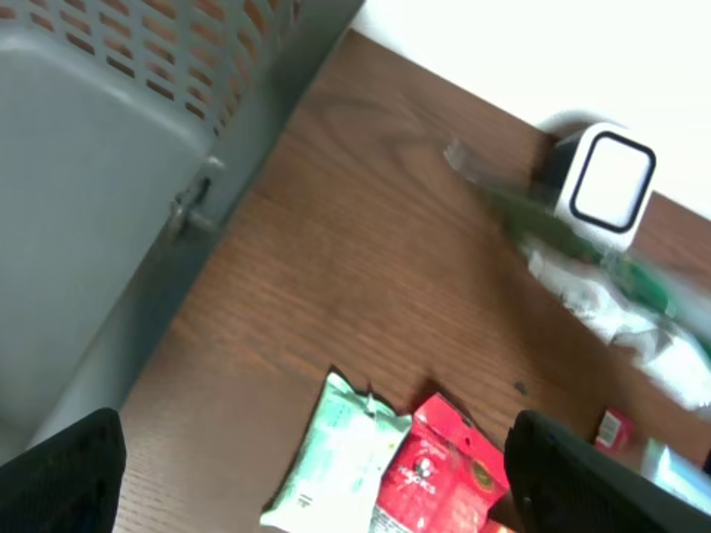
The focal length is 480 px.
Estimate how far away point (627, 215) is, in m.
0.453
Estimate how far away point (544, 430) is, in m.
0.082
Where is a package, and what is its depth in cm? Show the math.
Position in the image: (356, 434)
Endpoints: (301, 450), (379, 487)
Size in pixels = √((379 - 301)² + (487 - 450)²) = 86 px
Physical size ≈ 6.9 cm
Distance = focal length × physical size / size in pixels = 480 × 6.9 / 86 = 38.5 cm
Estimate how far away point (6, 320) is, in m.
0.356
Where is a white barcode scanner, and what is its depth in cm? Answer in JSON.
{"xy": [599, 168], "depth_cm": 44.3}
